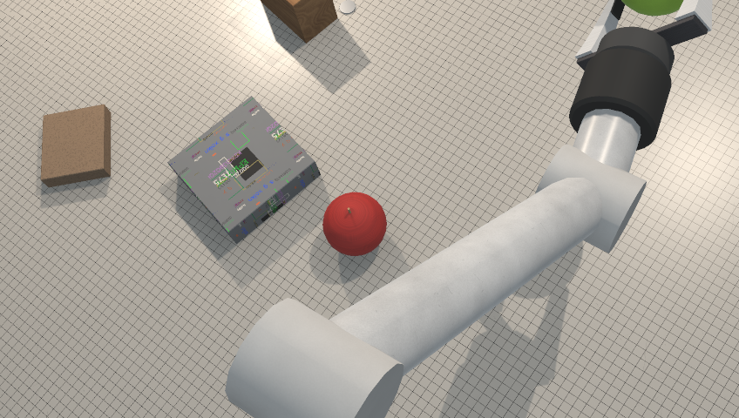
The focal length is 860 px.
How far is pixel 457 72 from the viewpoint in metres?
1.093

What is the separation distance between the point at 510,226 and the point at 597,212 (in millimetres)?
102

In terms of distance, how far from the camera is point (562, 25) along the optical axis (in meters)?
1.100

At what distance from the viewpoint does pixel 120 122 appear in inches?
44.66

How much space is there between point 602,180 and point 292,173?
469mm

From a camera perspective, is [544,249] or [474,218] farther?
[474,218]

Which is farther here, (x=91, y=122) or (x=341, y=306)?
(x=91, y=122)

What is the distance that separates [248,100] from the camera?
1.075 meters

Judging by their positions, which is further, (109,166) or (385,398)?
(109,166)

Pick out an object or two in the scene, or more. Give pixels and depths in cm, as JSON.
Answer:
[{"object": "box", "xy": [245, 169], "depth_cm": 103.6}]

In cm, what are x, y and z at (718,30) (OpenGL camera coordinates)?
(43.2, 22.2, -106.6)

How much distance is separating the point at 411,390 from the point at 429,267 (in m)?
0.465

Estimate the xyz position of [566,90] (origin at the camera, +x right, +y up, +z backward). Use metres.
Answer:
(0.243, 0.147, -1.061)

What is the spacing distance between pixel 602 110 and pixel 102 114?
0.687 m

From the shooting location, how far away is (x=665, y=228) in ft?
3.193

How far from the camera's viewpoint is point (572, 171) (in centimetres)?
64.5

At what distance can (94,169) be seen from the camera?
3.553 ft

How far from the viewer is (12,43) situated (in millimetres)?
1213
